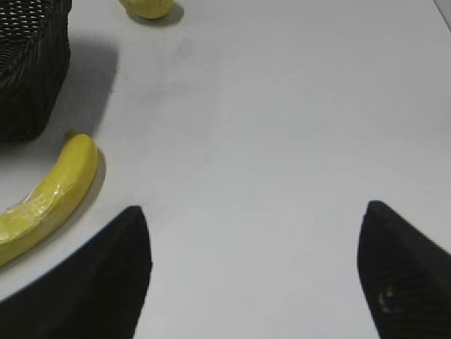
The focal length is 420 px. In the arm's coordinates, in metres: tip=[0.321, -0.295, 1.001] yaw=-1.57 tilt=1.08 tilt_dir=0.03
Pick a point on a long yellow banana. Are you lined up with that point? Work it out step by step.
Long yellow banana: at (44, 205)
Where the gripper would land if it went straight down: below the picture
Error right in the picture ~ -0.182 m
Error up in the picture ~ 0.127 m
Picture right, in the arm's axes = (cos(yaw), sin(yaw)) = (cos(-1.57), sin(-1.57)) = (0.001, -1.000)
Picture up, in the arm's axes = (-sin(yaw), cos(yaw)) = (1.000, 0.001)
Move = error right * picture right + error up * picture up = -0.182 * (0.001, -1.000) + 0.127 * (1.000, 0.001) = (0.127, 0.182) m
New position = tip + move = (0.321, -0.295) + (0.127, 0.182) = (0.448, -0.113) m
Length of the move = sqrt(0.127**2 + 0.182**2) = 0.222 m
Lined up (within 0.02 m)? 0.222 >= 0.02, so no
